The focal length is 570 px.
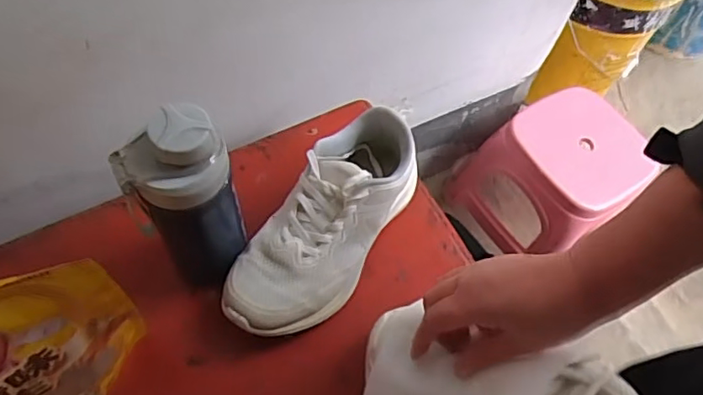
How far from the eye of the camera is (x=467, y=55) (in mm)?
832

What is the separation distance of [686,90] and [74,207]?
4.146ft

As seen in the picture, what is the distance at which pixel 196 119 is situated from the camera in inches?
15.13

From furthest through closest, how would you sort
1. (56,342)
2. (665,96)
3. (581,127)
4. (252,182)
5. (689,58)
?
(689,58) > (665,96) > (581,127) > (252,182) > (56,342)

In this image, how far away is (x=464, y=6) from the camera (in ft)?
2.411

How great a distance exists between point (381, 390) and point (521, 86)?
28.10 inches

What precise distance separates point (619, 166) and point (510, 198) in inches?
10.34

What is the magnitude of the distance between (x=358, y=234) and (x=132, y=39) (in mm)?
271

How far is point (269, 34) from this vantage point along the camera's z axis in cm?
60.6

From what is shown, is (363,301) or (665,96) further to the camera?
(665,96)

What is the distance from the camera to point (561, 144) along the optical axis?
948mm

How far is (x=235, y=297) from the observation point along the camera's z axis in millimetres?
490

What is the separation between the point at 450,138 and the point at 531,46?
22.2cm

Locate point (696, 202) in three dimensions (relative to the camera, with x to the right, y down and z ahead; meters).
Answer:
(0.206, 0.003, 0.342)

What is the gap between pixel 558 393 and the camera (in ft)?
1.303

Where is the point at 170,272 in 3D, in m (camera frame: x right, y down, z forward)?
(-0.169, 0.070, 0.536)

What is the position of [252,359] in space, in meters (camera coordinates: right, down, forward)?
(-0.088, 0.144, 0.512)

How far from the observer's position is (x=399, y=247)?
58.7 centimetres

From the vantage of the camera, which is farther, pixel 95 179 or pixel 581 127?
pixel 581 127

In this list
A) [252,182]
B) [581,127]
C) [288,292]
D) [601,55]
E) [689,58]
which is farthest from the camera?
[689,58]

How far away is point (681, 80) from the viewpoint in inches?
52.62

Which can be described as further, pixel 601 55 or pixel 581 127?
pixel 601 55

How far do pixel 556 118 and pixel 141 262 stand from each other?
719 mm
